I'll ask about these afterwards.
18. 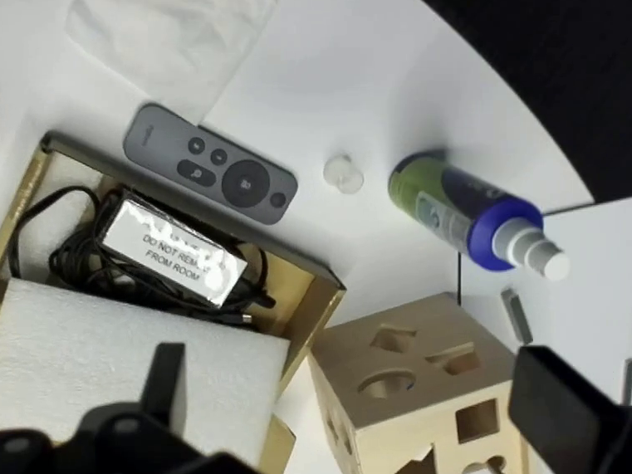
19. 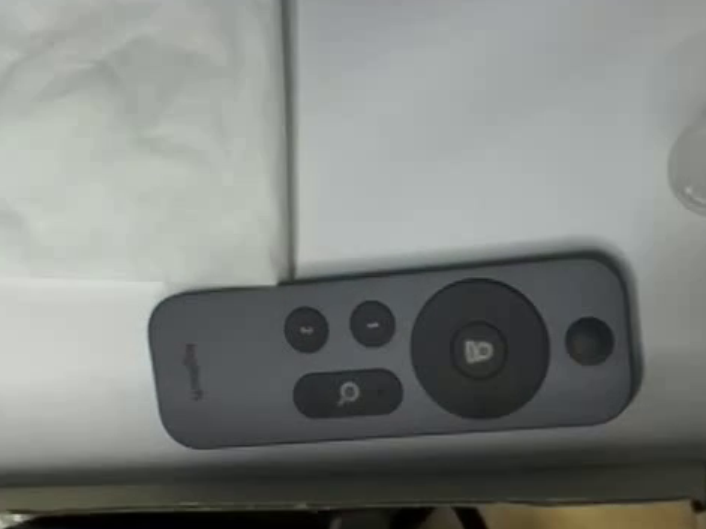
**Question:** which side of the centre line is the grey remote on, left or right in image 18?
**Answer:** Left

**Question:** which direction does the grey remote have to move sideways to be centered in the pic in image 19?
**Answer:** Left

